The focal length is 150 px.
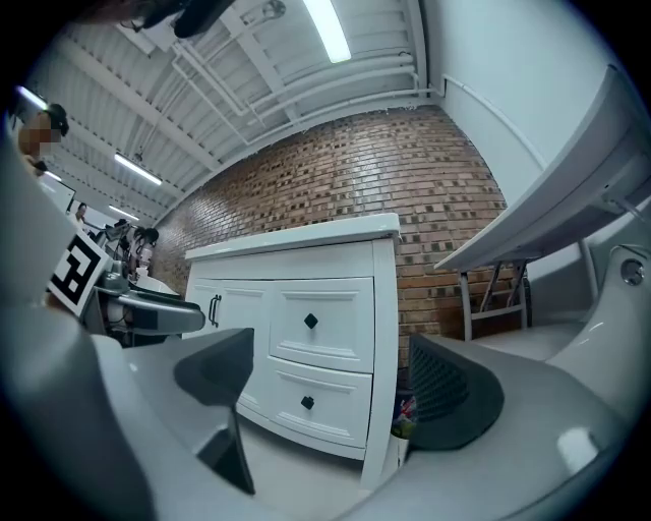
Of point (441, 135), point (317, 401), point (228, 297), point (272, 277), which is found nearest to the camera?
point (317, 401)

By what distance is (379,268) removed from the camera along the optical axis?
0.338 m

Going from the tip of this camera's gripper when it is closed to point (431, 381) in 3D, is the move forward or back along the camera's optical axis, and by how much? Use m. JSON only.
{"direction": "back", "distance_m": 0.053}

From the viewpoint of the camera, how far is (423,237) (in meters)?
0.736

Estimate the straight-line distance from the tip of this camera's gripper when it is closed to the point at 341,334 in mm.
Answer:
258

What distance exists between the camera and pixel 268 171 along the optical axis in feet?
4.863

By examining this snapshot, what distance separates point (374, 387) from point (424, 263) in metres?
0.638

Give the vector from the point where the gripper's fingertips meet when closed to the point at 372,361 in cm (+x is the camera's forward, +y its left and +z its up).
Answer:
(18.0, -10.6, -16.9)

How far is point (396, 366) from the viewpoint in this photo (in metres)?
0.266

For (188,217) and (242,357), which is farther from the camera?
(188,217)

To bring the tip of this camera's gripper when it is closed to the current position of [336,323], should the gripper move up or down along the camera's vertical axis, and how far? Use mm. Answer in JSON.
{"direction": "down", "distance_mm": 98}

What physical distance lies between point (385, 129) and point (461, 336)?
5.112 ft

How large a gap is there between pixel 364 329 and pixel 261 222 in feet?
4.064

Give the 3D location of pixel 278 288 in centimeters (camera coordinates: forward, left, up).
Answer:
(42.4, 13.8, -8.7)

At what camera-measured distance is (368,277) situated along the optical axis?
13.55 inches

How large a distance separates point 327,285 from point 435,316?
60.7 cm

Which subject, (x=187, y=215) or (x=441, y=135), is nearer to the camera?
(x=441, y=135)

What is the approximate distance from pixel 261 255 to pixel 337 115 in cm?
180.4

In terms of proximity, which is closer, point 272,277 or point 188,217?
point 272,277

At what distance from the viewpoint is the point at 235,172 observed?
1.866m

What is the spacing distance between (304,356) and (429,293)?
640 mm

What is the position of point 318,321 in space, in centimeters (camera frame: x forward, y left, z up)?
(35.8, 1.9, -15.3)

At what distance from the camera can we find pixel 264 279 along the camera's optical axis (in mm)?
455

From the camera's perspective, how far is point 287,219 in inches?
45.22

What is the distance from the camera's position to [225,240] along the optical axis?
1.436 m

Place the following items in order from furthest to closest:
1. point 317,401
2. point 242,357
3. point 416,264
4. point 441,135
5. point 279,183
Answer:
point 279,183
point 441,135
point 416,264
point 317,401
point 242,357

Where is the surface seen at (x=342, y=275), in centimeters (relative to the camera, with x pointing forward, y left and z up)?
(36.9, -3.8, -4.1)
